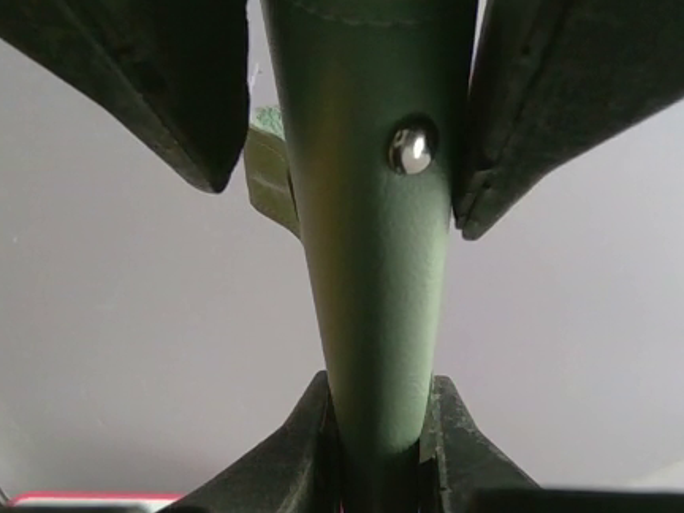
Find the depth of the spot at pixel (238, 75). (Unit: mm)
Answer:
90 mm.
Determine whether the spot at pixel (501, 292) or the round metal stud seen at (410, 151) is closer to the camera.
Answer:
The round metal stud seen at (410, 151).
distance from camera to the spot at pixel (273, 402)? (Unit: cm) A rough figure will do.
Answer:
73 cm.
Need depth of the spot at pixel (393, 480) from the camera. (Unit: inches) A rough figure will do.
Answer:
3 in.
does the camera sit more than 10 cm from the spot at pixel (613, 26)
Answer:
No.
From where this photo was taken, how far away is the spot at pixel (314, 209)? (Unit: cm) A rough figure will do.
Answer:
8 cm.
